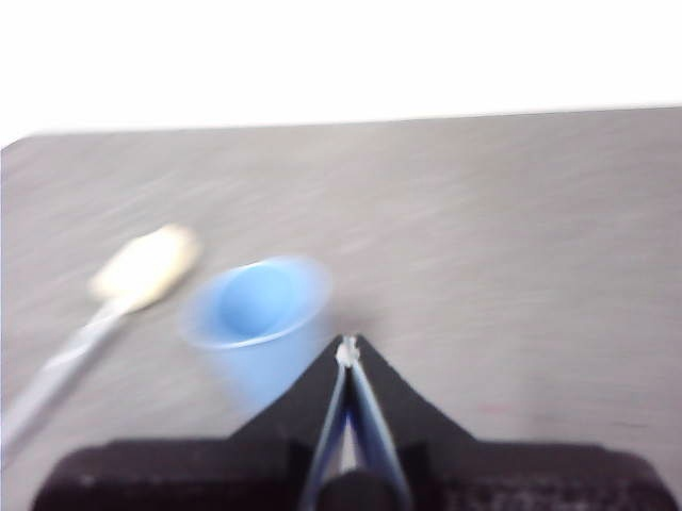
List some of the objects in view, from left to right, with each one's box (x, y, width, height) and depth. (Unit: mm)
1. beige spatula: [2, 225, 198, 242], 501 mm
2. blue plastic cup: [186, 257, 146, 151], 390 mm

